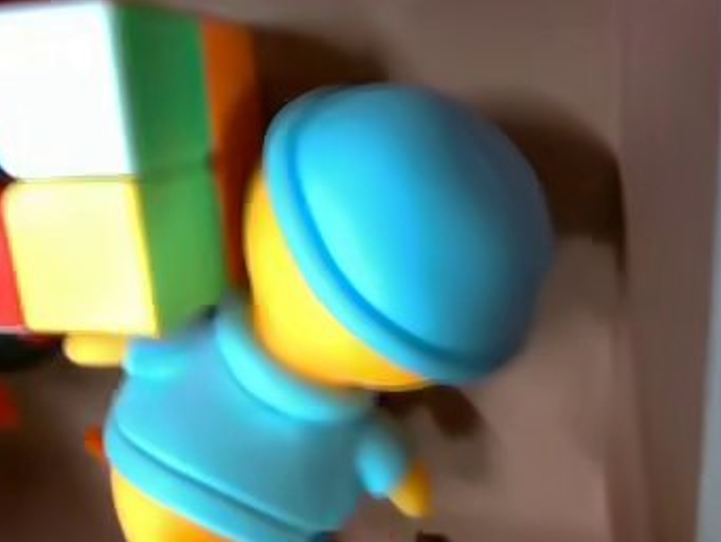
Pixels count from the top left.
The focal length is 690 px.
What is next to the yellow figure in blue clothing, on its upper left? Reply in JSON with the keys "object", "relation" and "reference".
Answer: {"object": "colorful blocks", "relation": "next to", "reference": "yellow figure in blue clothing"}
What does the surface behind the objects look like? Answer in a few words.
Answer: a plain, brownish surface
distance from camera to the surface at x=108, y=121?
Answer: 3.7 inches
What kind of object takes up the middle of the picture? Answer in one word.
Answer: toy
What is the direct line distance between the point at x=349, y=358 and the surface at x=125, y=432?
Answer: 1.5 inches
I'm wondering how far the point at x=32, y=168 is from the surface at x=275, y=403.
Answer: 1.9 inches
